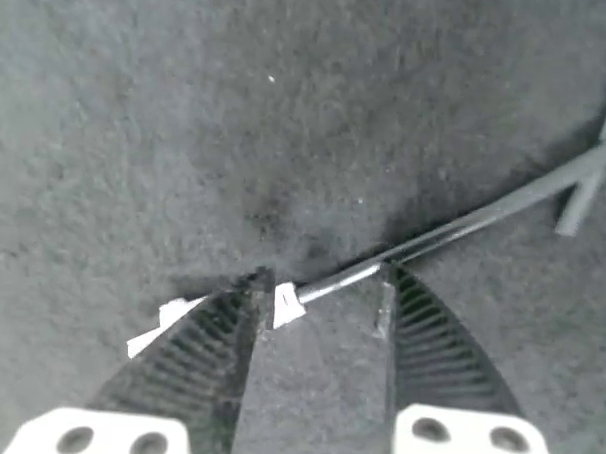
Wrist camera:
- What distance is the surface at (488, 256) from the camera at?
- 119 mm
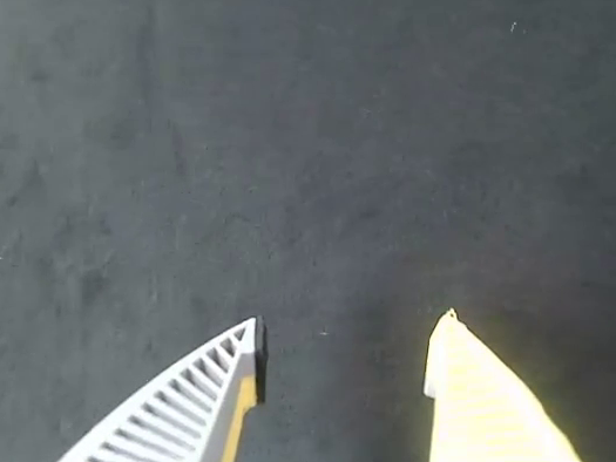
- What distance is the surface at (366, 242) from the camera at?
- 178 mm
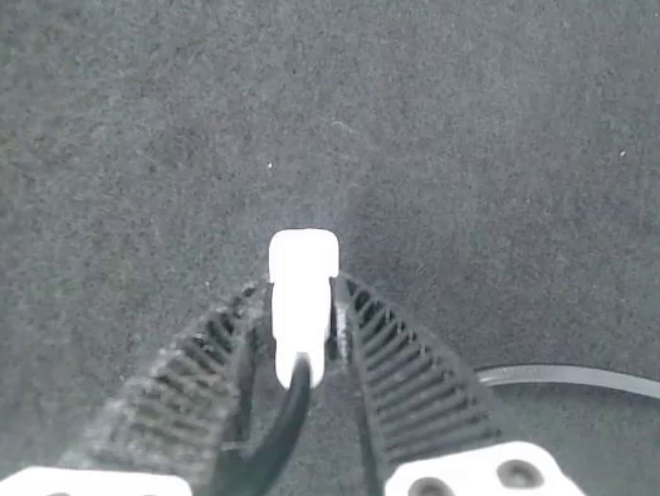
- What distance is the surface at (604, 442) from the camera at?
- 174 mm
